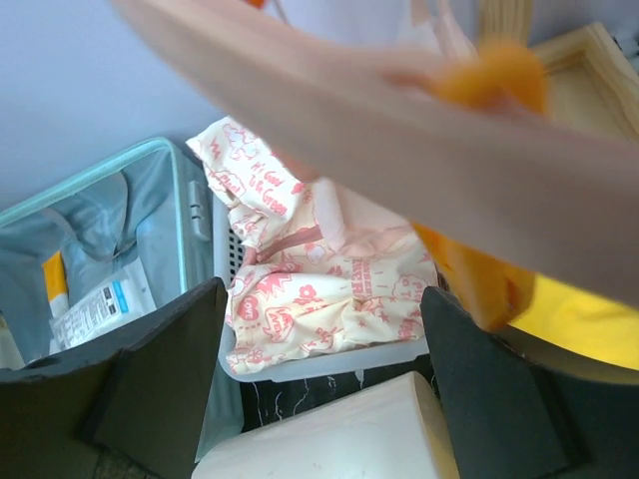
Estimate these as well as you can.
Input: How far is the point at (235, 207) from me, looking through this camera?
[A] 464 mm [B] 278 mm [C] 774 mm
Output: [A] 464 mm
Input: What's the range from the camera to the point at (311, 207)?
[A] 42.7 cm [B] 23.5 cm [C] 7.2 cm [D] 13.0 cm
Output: [A] 42.7 cm
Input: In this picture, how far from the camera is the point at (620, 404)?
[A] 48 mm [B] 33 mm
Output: [A] 48 mm
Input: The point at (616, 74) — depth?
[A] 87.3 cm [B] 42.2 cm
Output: [B] 42.2 cm
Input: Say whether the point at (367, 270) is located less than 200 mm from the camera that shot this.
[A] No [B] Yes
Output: [A] No
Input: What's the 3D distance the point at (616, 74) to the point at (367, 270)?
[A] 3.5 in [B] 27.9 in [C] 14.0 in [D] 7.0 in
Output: [C] 14.0 in
